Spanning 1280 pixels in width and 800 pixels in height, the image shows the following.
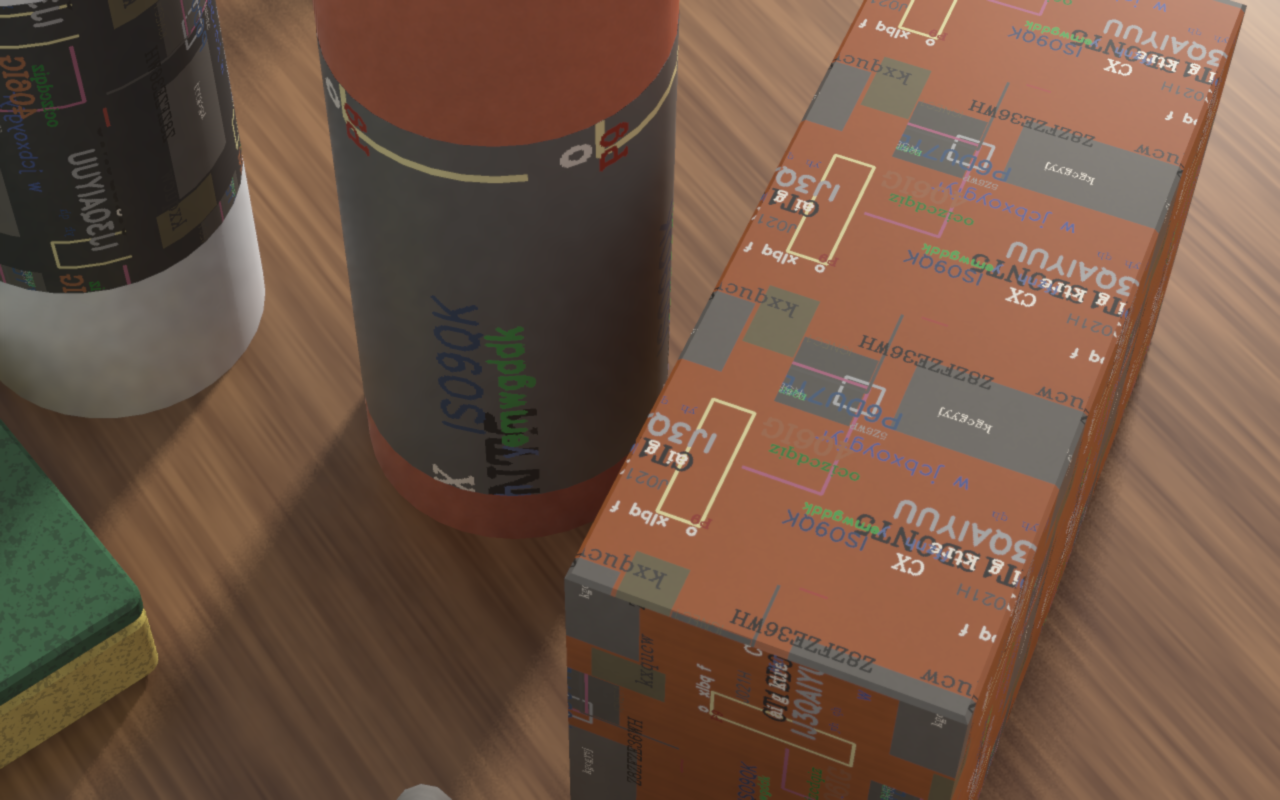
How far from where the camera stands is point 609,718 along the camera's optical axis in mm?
398

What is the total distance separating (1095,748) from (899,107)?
126 mm

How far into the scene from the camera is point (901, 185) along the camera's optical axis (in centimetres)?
41.5

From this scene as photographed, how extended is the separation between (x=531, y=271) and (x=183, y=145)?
0.254ft

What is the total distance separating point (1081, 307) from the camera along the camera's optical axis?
1.313 feet

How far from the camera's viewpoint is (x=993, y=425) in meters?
0.39

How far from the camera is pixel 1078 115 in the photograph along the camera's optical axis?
0.42 m

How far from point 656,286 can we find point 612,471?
0.150ft

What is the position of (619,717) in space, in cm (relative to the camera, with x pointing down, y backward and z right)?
(5.0, -39.7, -0.3)

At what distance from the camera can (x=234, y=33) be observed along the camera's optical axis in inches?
22.34

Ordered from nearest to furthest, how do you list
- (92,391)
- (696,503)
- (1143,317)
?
(696,503), (1143,317), (92,391)

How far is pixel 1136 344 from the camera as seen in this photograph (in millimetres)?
462

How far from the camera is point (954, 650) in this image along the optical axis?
36.3 centimetres

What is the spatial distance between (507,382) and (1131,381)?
0.13 meters

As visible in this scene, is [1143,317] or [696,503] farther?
[1143,317]

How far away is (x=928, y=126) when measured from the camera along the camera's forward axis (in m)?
0.42

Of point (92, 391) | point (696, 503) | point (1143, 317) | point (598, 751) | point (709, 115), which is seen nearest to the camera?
point (696, 503)

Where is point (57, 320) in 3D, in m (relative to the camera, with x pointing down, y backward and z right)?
(-0.015, -0.478, -0.111)

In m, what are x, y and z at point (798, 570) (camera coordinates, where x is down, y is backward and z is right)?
(0.025, -0.370, 0.023)

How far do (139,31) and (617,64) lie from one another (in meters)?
0.09

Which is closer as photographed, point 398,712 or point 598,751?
point 598,751

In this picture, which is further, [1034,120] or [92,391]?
[92,391]

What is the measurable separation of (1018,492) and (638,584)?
2.35 inches
